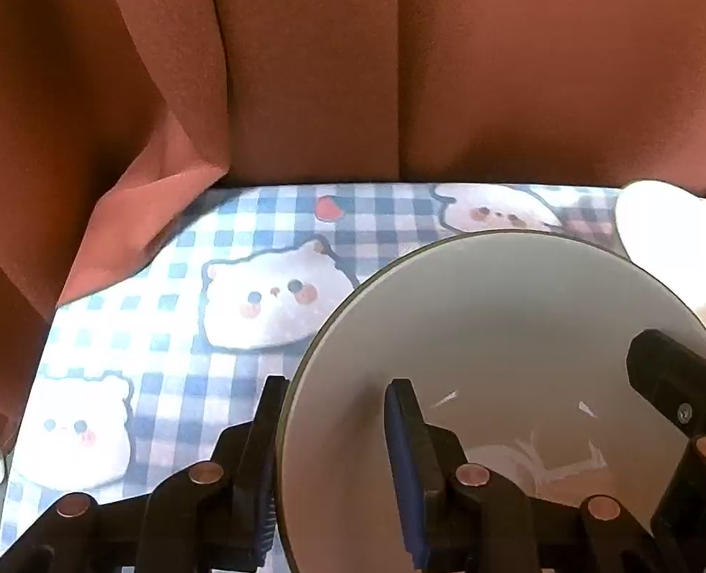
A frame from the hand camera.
Input: Looking at this photo, what's the depth of point (57, 423)?
Output: 223 mm
Input: Looking at this photo, what's the depth of the plate near (504, 346)?
Output: 126 mm
Input: Looking at this photo, what's the depth of point (449, 65)?
Output: 257 mm
